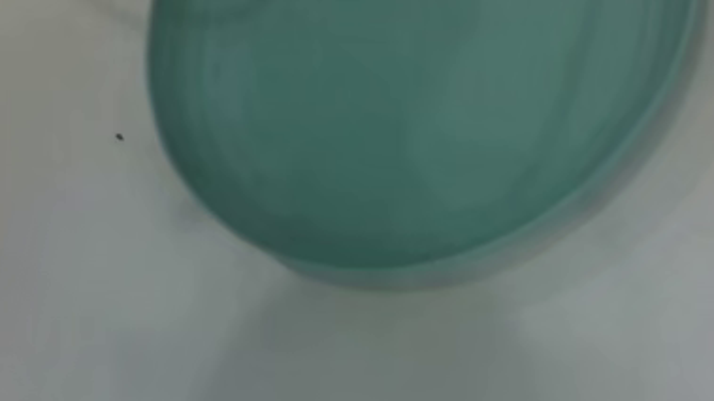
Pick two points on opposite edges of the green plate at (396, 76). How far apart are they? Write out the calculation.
True size ≈ 19.2 cm
Opposite edges: (149, 63), (681, 63)
Apparent size = 681 − 149 = 532 px
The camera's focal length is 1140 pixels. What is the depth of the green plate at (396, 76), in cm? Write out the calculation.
Depth = focal length × true size ÷ apparent size = 1140 × 19.2 ÷ 532 = 41.1 cm
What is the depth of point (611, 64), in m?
0.379
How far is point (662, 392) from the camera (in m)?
0.355
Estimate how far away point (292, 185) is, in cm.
41.2
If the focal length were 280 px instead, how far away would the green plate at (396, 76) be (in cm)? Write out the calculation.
Depth = focal length × true size ÷ apparent size = 280 × 19.2 ÷ 532 = 10.1 cm
